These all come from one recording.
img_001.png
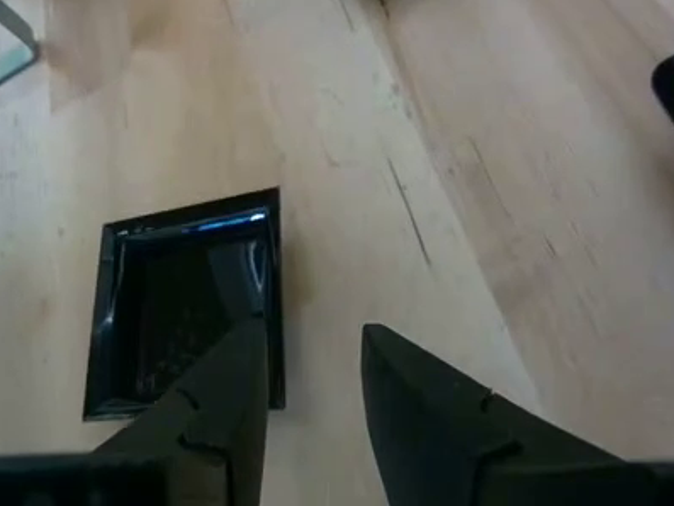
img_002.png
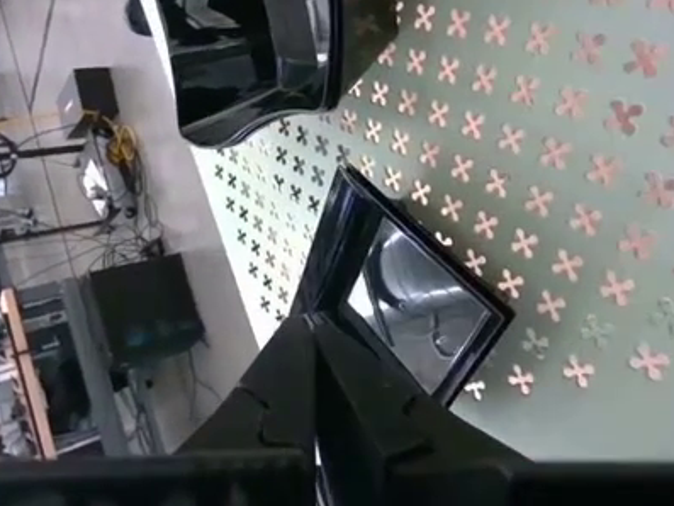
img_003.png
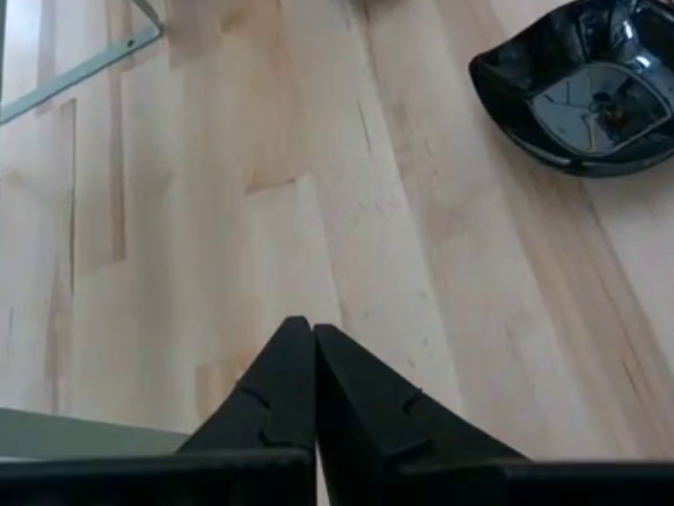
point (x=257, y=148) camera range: 329 mm
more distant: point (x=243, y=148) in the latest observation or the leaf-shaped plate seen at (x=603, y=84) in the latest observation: point (x=243, y=148) in the latest observation
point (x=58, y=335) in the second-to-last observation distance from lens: 2663 mm
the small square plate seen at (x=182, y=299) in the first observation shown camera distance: 163 mm
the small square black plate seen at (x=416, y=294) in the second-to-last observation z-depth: 157 mm
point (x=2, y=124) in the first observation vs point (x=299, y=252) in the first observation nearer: point (x=299, y=252) in the first observation
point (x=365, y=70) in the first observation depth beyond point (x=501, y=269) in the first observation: 34 mm
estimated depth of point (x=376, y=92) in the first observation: 178 mm
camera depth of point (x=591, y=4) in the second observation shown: 113 mm
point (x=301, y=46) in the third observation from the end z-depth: 193 mm
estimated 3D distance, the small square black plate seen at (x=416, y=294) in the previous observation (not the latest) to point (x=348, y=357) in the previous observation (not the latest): 71 mm
